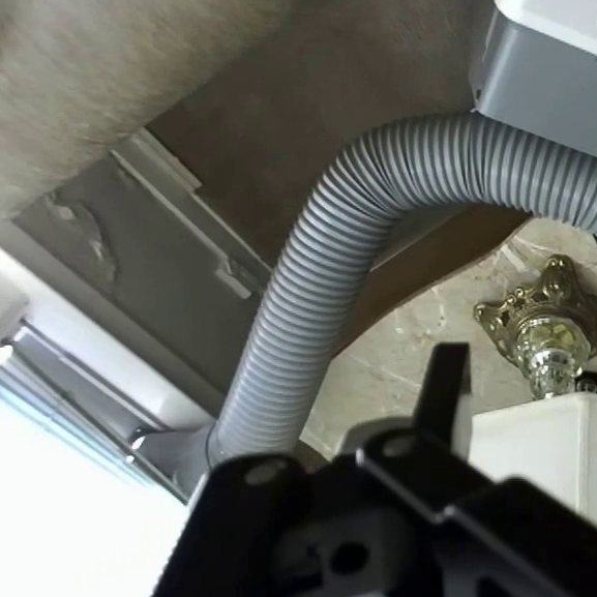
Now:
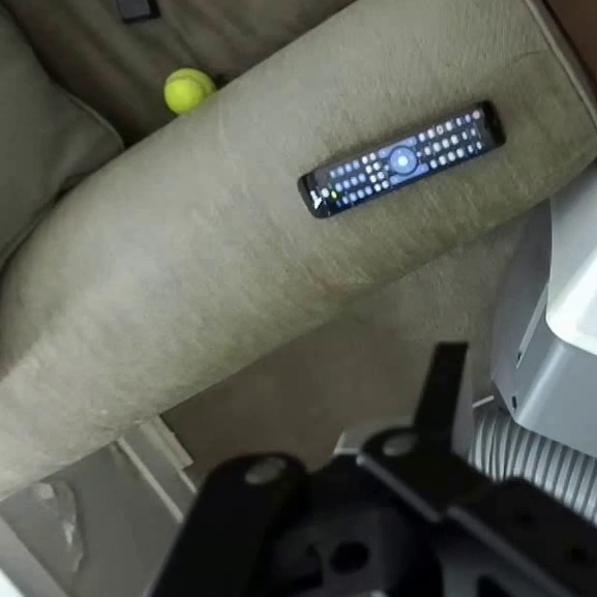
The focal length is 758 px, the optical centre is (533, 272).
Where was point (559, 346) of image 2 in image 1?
[511, 29]
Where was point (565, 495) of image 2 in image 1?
[542, 189]
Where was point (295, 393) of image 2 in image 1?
[287, 112]
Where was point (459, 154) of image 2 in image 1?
out of view
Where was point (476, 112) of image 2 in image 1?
out of view
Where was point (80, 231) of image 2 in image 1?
out of view
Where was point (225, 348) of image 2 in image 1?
[186, 54]
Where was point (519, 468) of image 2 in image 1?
[495, 163]
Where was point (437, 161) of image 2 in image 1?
out of view
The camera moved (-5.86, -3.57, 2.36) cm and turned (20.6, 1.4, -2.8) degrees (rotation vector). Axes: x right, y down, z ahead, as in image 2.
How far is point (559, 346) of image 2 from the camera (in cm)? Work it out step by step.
In image 1: (511, 29)
Lens distortion: small
Without the rotation = (511, 29) rotated by (-20.6, -1.4, 2.8) degrees = (499, 308)
Shift in x = 499 - 559 = -60 px
Pixels from centre = 499 - 533 = -34 px
Depth = (focal length · move right - pixels from centre · move ahead) / shift = (758 · (-5.86) - (-34) · 2.36) / (-60) = (-4441.88 - (-80.24)) / (-60) = -4361.64 / (-60) = 72.7 cm
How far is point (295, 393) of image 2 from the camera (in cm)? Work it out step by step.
In image 1: (287, 112)
Lens distortion: small
Without the rotation = (287, 112) rotated by (-20.6, -1.4, 2.8) degrees = (271, 375)
Shift in x = 271 - 295 = -24 px
Pixels from centre = 271 - 533 = -262 px
Depth = (focal length · move right - pixels from centre · move ahead) / shift = (758 · (-5.86) - (-262) · 2.36) / (-24) = (-4441.88 - (-618.32)) / (-24) = -3823.56 / (-24) = 159.3 cm
